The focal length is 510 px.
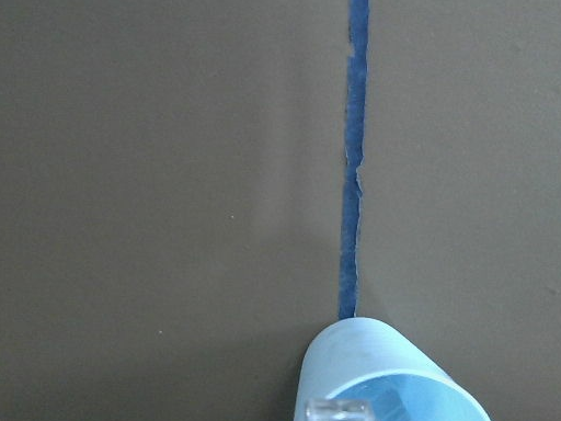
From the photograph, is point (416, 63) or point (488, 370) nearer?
point (416, 63)

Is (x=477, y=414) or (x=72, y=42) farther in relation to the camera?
(x=72, y=42)

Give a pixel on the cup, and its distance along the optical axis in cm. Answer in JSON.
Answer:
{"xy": [404, 394], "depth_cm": 25.1}

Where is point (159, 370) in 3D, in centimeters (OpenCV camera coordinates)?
(-6.1, 8.1, 26.3)

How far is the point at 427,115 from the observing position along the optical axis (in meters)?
0.245

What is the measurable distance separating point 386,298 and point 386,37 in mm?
130

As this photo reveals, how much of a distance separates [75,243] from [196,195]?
2.53 inches

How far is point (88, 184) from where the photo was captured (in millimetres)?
249

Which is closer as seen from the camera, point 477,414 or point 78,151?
point 477,414

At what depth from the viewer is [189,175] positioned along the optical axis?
0.249 m

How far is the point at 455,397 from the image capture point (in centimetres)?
20.3

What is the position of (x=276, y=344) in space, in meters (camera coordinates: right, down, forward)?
(-0.002, 0.068, 0.261)

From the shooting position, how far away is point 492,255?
0.840ft

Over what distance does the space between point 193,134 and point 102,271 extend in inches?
3.22

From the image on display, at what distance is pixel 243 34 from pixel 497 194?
148 mm

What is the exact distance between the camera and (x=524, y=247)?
0.256 metres

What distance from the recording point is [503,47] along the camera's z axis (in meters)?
0.241

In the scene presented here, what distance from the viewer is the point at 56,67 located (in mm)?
241

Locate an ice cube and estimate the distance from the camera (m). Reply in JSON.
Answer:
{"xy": [339, 414], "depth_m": 0.152}
